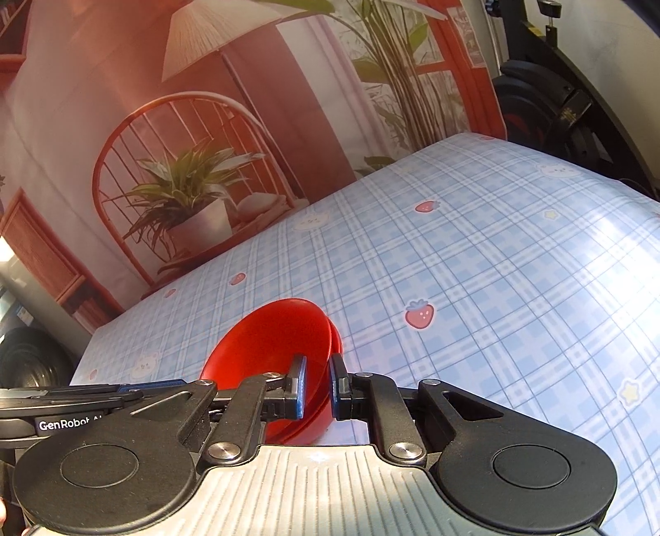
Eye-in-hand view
[request] Depth reading at the point at (144, 142)? Round it.
[reply] Roughly 0.49 metres.
[request] Which is nearest the camera out of the point at (297, 114) and the point at (505, 354)?
[reply] The point at (505, 354).
[request] Does the point at (456, 180) fall at a range of less than 0.2 metres from the camera? Yes or no?
[reply] No.
[request] Please identify which of the point at (345, 201) and the point at (325, 501) is nearest the camera.
[reply] The point at (325, 501).
[request] Is the point at (197, 304) nearer than 0.23 metres to the camera or not? Yes or no?
[reply] No.
